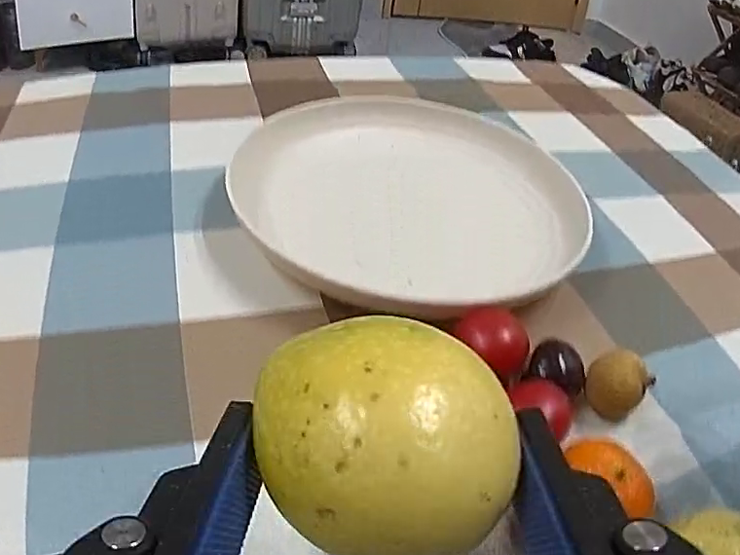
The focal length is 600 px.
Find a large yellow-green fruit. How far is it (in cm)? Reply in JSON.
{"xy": [387, 436], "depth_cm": 9.1}
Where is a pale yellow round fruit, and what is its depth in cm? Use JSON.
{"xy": [732, 537], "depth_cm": 14.6}
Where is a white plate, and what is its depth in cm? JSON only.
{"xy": [419, 208], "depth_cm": 34.0}
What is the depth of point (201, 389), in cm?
22.8
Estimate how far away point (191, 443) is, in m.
0.208
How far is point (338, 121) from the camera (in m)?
0.382
